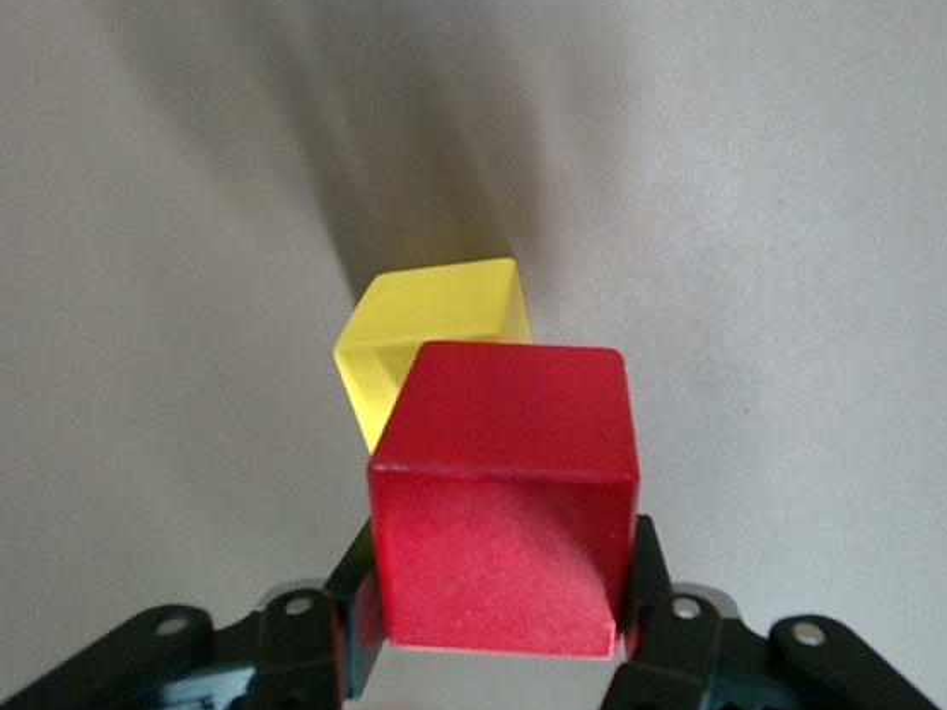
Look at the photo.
Prompt: Need depth of the red block at 502,471 from the camera. Give it in centimeters.
Response: Roughly 11.8 cm from the viewpoint.

Prompt: What distance is the yellow block at 468,301 from the camera at, in centimeters?
Response: Around 19.7 cm.

Prompt: To grasp the red block at 502,471, what opening width is needed, in centimeters?
Response: Approximately 4.8 cm.

